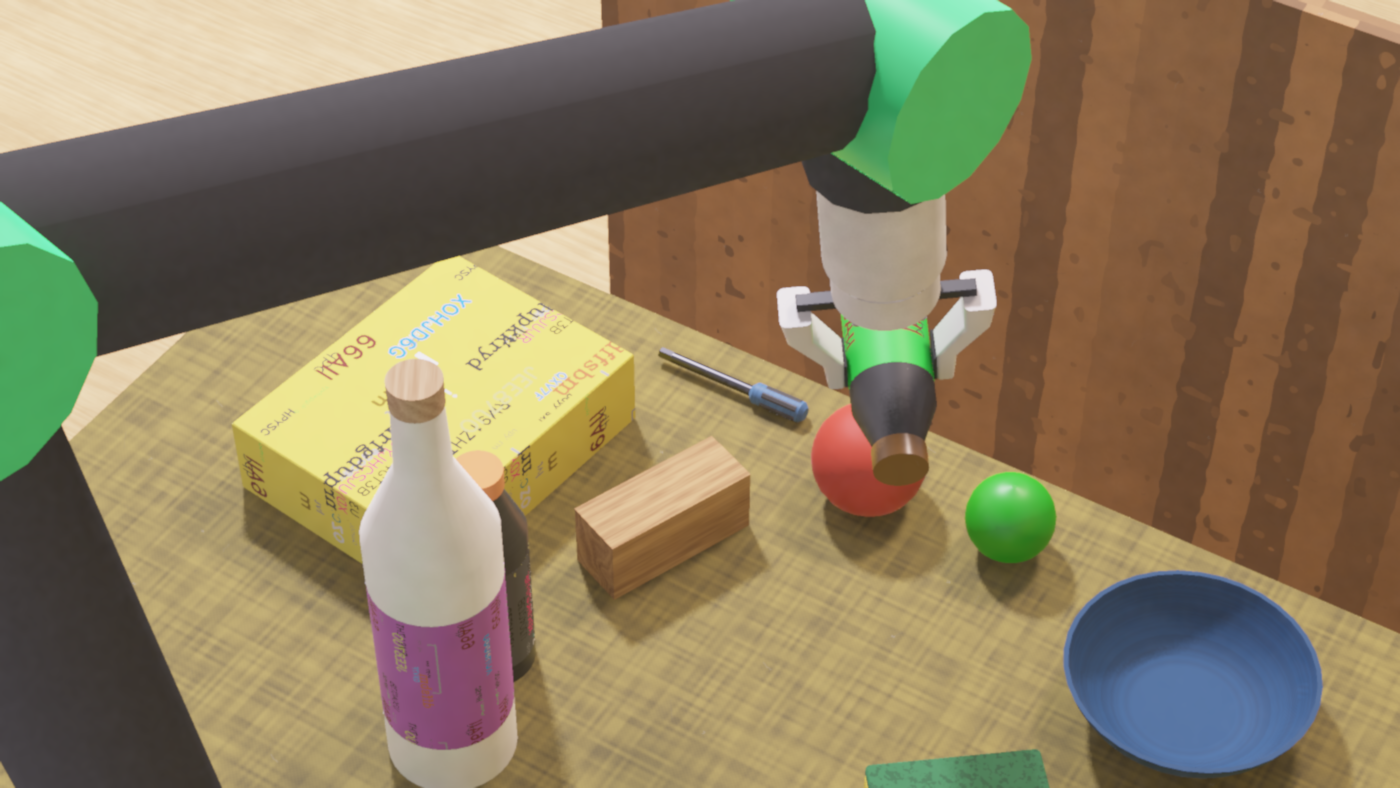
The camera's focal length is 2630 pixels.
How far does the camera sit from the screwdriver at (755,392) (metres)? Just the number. 1.73
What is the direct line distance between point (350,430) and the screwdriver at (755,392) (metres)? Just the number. 0.27
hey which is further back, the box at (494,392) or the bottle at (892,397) box
